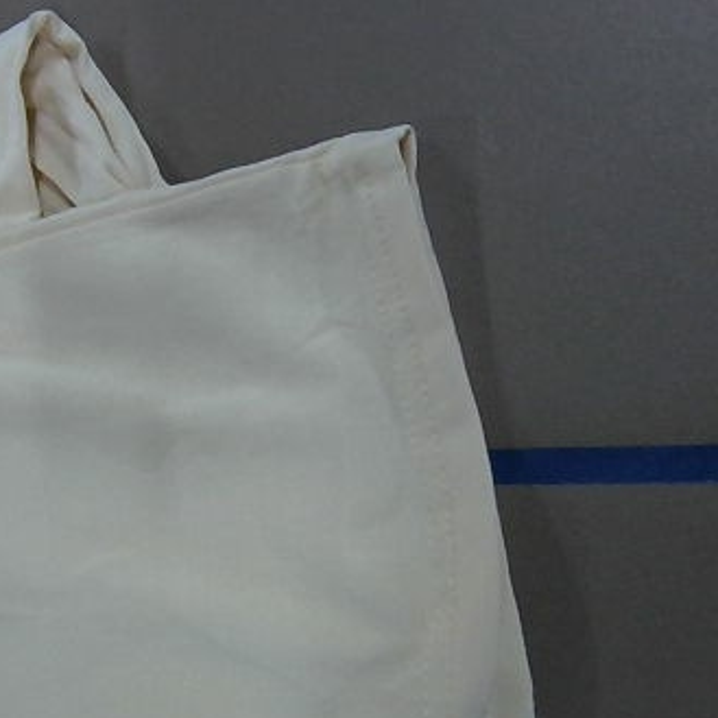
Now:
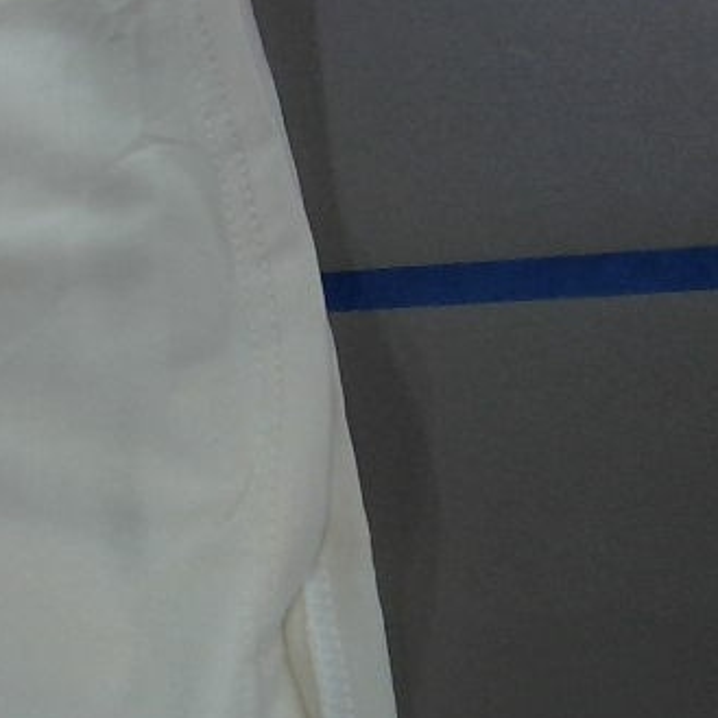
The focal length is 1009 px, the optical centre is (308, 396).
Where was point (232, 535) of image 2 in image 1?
[406, 685]
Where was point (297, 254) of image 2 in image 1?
[466, 431]
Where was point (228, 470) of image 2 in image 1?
[403, 626]
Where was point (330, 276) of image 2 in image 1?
[494, 452]
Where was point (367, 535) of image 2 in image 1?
[530, 690]
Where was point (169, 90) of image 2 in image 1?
[347, 281]
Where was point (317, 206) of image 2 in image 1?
[483, 389]
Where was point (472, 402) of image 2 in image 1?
[626, 572]
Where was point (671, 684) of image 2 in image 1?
out of view
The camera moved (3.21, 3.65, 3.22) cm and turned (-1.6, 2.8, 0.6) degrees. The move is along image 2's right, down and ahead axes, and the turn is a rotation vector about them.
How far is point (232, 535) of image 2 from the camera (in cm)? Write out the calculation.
In image 1: (406, 685)
Lens distortion: small
Without the rotation = (406, 685) rotated by (1.6, -2.8, -0.6) degrees = (359, 653)
Shift in x = 359 − 232 = 127 px
Pixels from centre = 359 − 308 = 51 px
Depth = (focal length × move right − pixels from centre × move ahead) ÷ shift = (1009 × 3.21 − 51 × 3.22) ÷ 127 = (3238.89 − 164.22) ÷ 127 = 3074.67 ÷ 127 = 24.2 cm
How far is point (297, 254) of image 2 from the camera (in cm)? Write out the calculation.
In image 1: (466, 431)
Lens distortion: small
Without the rotation = (466, 431) rotated by (1.6, -2.8, -0.6) degrees = (416, 401)
Shift in y = 401 − 254 = 147 px
Pixels from centre = 401 − 396 = 5 px
Depth = (focal length × move down − pixels from centre × move ahead) ÷ shift = (1009 × 3.65 − 5 × 3.22) ÷ 147 = (3682.85 − 16.1) ÷ 147 = 3666.75 ÷ 147 = 24.9 cm
